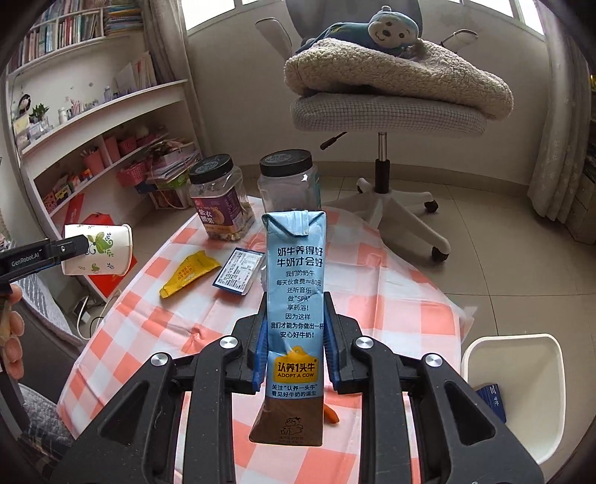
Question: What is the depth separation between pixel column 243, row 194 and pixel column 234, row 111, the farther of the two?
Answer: 0.678 m

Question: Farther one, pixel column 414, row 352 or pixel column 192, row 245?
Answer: pixel column 192, row 245

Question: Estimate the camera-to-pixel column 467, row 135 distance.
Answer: 0.360 m

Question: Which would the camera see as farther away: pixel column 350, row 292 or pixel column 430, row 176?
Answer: pixel column 430, row 176

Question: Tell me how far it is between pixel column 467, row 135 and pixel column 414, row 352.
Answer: 0.453 m

